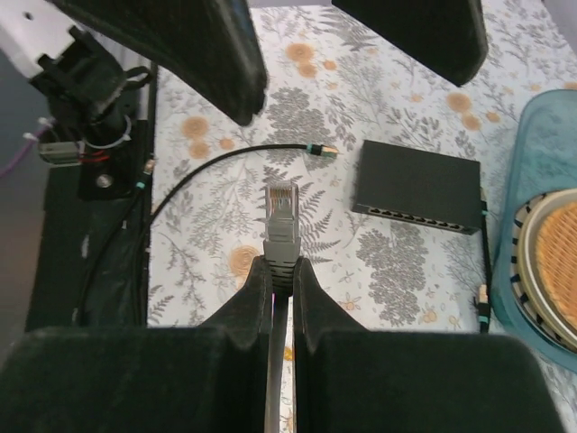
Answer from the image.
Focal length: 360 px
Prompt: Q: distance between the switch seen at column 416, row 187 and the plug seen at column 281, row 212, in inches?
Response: That's roughly 14.3 inches.

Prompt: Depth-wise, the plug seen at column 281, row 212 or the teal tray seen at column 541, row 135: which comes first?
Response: Closer: the plug

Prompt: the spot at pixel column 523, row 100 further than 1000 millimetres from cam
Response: No

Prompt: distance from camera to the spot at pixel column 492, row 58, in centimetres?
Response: Somewhere near 59.2 centimetres.

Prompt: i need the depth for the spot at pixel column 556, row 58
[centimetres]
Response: Roughly 59.8 centimetres from the viewpoint.

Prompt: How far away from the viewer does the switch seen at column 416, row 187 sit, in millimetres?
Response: The switch seen at column 416, row 187 sits about 453 millimetres away.

